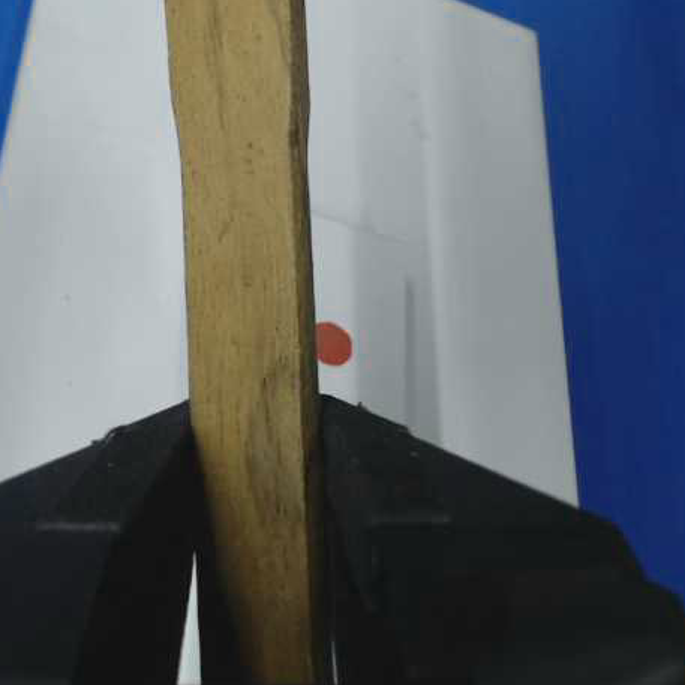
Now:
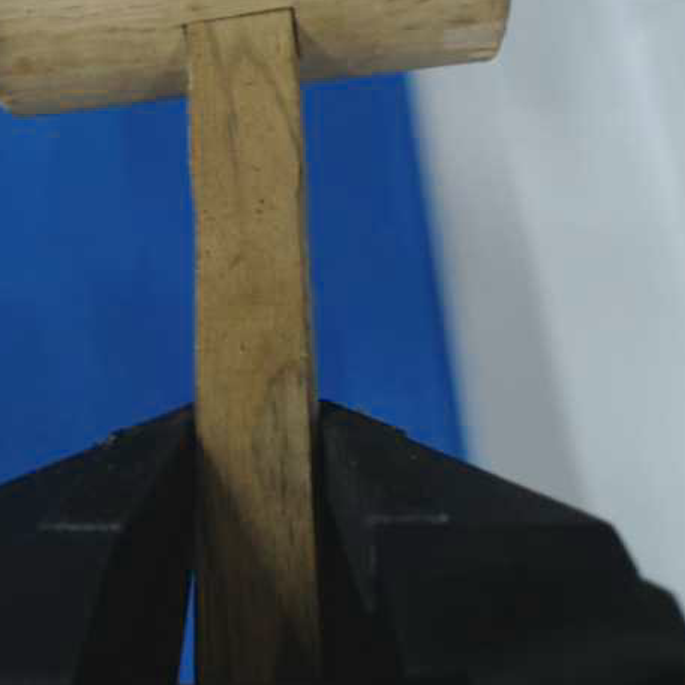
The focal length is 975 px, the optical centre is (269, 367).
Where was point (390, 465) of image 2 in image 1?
on the gripper
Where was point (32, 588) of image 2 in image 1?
on the gripper
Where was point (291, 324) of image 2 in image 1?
moved
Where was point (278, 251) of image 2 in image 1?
moved
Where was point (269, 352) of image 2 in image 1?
moved
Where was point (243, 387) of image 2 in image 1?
moved
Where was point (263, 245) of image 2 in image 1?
moved
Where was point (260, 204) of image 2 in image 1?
moved
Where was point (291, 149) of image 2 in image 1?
moved
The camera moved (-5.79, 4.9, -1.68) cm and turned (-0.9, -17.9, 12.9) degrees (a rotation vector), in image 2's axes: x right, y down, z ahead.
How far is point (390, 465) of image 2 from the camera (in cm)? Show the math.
In image 1: it moves with the camera, so can't triangulate
Estimated depth ≈ 10.3 cm
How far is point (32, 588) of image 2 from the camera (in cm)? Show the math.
In image 1: it moves with the camera, so can't triangulate
Estimated depth ≈ 7.4 cm
